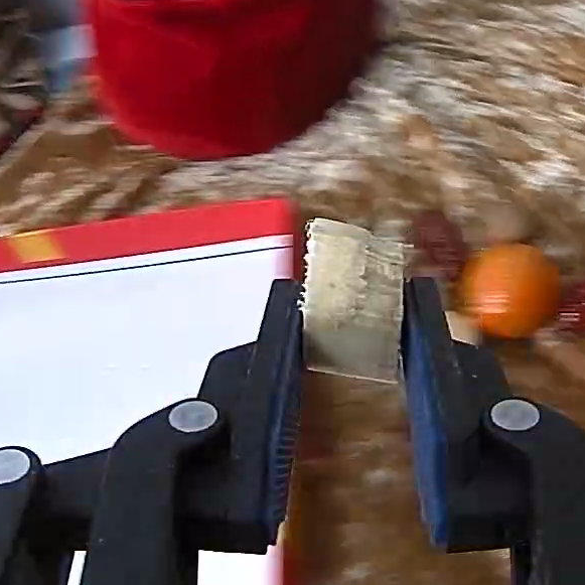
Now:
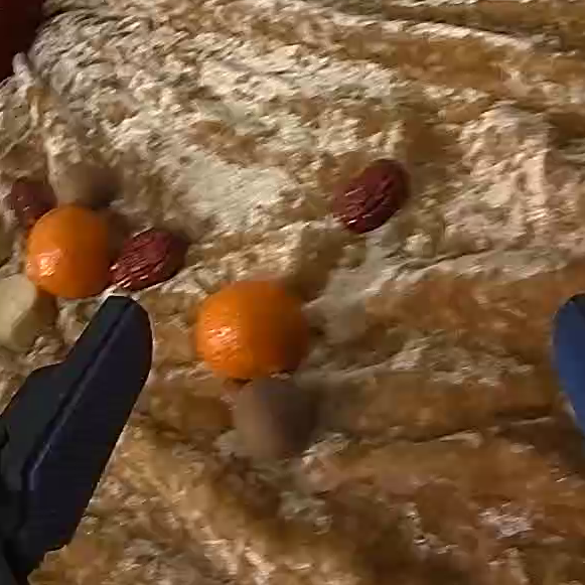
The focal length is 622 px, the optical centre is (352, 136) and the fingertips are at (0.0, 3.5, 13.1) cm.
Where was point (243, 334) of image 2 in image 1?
out of view
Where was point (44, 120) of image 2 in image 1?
[437, 152]
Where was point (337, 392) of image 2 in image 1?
out of view
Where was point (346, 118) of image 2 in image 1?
out of view
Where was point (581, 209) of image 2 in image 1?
out of view
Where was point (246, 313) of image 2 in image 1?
out of view
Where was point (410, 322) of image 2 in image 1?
out of view
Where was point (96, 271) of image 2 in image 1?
[548, 310]
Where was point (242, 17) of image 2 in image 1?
out of view
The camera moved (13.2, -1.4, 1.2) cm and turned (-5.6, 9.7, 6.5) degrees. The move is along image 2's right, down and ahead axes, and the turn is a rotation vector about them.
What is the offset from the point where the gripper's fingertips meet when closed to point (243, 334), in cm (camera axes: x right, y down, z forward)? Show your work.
In image 1: out of view, so can't triangulate
Depth ~ 17.6 cm
Right of the camera ~ -3.2 cm
Down from the camera ~ 5.9 cm
From the fingertips = (right, down, depth) - fingertips = (-3.2, 5.9, 17.6) - (0.0, 3.5, 13.1) = (-3.2, 2.4, 4.5) cm
Between the fingers? no
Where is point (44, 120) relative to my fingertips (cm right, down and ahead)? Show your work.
In image 1: (437, 152)
Lens distortion: too large to triangulate
Depth ~ 26.1 cm
Right of the camera ~ -14.1 cm
Down from the camera ~ -0.7 cm
From the fingertips = (right, down, depth) - fingertips = (-14.1, -0.7, 26.1) - (0.0, 3.5, 13.1) = (-14.1, -4.2, 13.0) cm
Between the fingers? no
